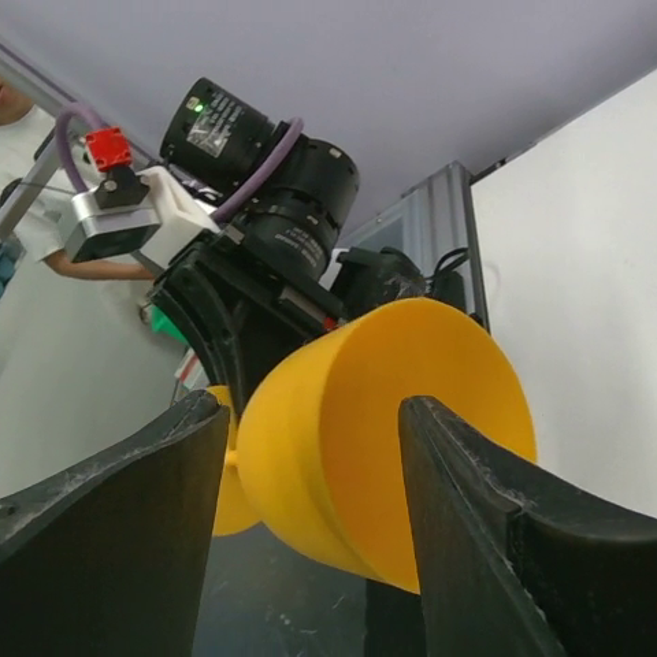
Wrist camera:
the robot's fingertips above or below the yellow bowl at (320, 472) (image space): Above.
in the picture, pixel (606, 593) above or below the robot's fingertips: Below.
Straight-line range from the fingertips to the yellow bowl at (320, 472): 19 mm.
